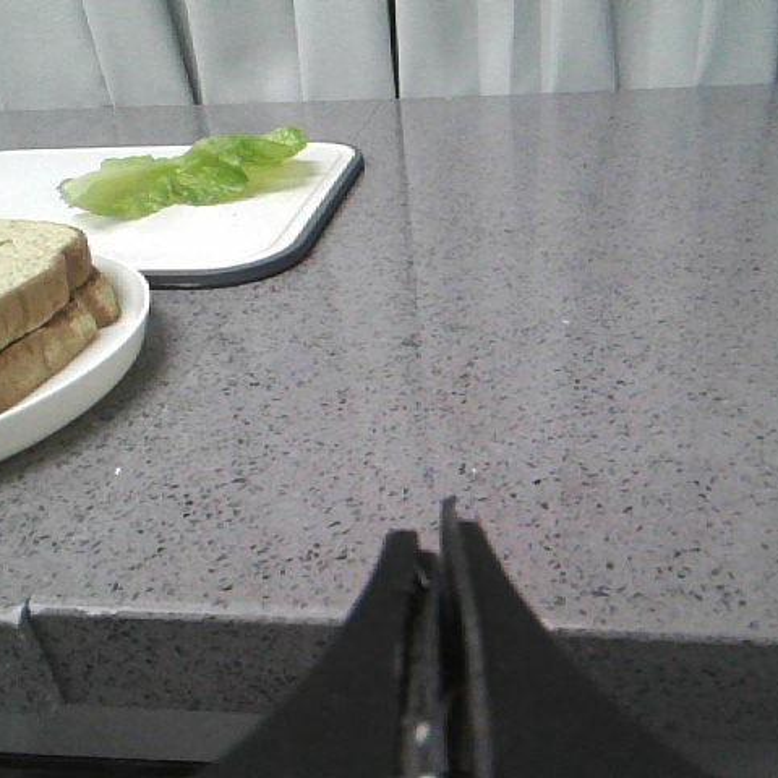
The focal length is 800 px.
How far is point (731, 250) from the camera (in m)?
0.391
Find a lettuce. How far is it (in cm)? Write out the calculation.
Position in the image: (128, 187)
Endpoints: (63, 197), (294, 155)
Size in the image = sqrt((294 - 63)^2 + (197 - 155)^2) = 235 px
Physical size ≈ 14.2 cm
Depth = focal length * physical size / size in the image = 800 * 14.2 / 235 = 48.3 cm
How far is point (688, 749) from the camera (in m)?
0.206
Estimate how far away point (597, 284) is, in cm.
36.6
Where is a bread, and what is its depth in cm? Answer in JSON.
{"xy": [10, 300], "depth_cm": 29.3}
